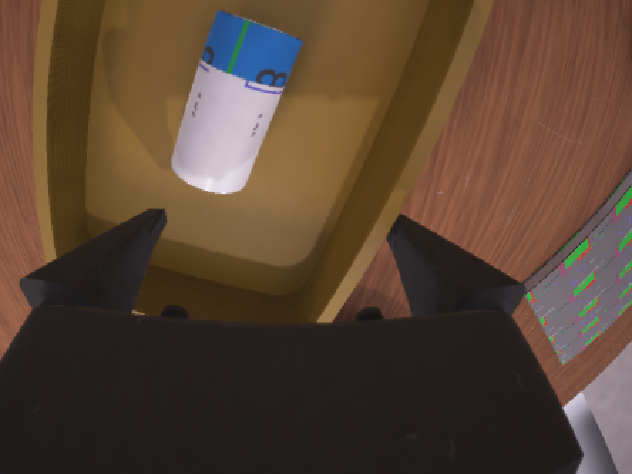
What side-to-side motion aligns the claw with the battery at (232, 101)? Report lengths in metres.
0.011 m to the left.
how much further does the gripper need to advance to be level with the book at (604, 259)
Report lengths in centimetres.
1.4 cm.
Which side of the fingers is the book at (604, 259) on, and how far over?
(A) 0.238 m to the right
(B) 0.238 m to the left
A
